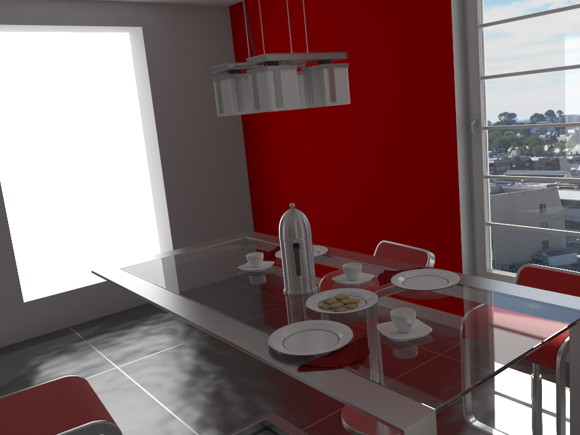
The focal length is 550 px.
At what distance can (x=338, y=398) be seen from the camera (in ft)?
3.66

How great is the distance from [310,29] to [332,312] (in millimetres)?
3365

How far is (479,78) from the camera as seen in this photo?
3415 millimetres

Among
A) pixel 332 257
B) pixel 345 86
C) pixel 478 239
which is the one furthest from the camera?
pixel 478 239

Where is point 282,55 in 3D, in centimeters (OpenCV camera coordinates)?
(-2, -45, 153)

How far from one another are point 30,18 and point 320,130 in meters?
2.38

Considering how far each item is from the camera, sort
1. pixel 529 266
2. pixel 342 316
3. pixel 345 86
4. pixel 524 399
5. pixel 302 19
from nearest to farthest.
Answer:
pixel 342 316 → pixel 345 86 → pixel 529 266 → pixel 524 399 → pixel 302 19

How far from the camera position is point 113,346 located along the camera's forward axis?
410 cm

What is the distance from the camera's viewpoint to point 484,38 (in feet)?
11.0

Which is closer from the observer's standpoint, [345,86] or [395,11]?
[345,86]

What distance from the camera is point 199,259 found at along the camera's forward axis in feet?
7.60

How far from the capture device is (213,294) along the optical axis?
6.05ft

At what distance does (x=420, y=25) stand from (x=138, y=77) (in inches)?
104

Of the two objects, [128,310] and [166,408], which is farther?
[128,310]

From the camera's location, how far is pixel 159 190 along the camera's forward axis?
5.11m

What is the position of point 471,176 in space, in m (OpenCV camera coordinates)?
(1.19, -0.27, 3.63)

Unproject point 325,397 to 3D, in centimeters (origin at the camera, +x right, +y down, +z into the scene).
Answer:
(20, 100, 307)

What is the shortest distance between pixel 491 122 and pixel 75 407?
2.82 meters

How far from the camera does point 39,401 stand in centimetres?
178

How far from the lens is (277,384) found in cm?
327

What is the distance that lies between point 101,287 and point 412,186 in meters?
2.74

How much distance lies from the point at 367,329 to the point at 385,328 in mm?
55

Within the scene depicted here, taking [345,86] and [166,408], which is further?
[166,408]
